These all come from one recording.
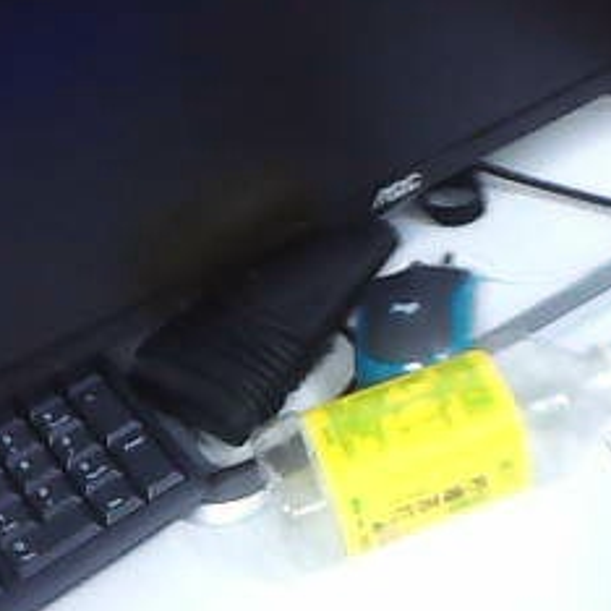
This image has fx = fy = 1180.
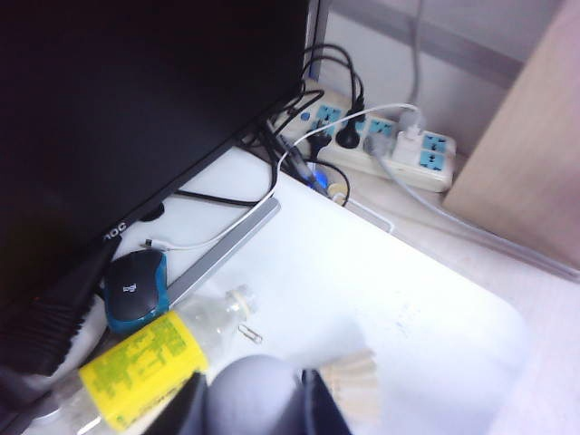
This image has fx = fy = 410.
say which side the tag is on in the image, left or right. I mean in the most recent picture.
left
